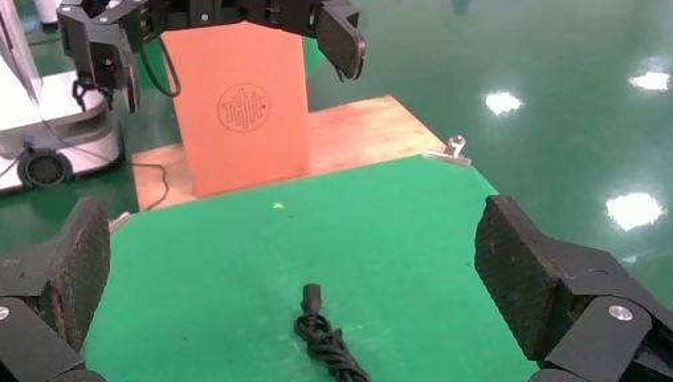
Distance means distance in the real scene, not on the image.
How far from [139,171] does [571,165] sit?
4.772 feet

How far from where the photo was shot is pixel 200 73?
156.8 cm

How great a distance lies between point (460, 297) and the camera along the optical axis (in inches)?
27.91

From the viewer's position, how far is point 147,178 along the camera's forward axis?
200.3cm

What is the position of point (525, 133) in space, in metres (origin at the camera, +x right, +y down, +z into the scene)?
(0.638, -0.199, 2.083)

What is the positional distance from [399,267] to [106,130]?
5.545 ft

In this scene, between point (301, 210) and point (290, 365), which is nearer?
point (290, 365)

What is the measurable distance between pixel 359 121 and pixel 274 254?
4.613 ft

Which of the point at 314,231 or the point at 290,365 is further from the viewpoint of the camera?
the point at 314,231

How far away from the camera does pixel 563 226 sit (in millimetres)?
1711

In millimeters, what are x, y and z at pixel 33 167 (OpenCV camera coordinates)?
(-1145, -88, 2056)

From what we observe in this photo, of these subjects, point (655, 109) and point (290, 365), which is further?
point (655, 109)

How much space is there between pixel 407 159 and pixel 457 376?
0.405 metres

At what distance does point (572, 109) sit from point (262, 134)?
3.842 feet

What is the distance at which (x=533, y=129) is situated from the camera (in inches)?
82.77

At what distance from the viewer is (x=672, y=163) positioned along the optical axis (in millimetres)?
1939

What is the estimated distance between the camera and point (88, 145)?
2094 millimetres

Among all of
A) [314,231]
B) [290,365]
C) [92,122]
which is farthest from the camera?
[92,122]

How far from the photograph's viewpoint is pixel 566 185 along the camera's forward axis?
6.082 ft

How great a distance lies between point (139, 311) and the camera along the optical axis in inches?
26.98

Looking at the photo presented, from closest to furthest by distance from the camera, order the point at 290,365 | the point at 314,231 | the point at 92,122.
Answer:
the point at 290,365 → the point at 314,231 → the point at 92,122

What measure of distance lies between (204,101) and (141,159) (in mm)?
606

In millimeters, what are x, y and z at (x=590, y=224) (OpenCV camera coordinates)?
(699, 94, 1716)
